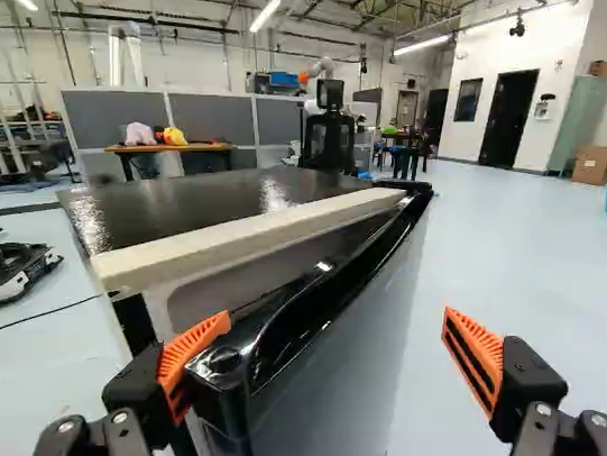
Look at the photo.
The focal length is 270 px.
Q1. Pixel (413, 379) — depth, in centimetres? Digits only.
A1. 94.1

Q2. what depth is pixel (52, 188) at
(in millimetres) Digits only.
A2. 4322

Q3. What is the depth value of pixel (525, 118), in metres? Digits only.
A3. 5.359

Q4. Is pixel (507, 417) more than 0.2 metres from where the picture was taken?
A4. No.

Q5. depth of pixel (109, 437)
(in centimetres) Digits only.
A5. 9.7

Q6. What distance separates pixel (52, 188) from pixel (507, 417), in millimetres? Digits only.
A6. 5654

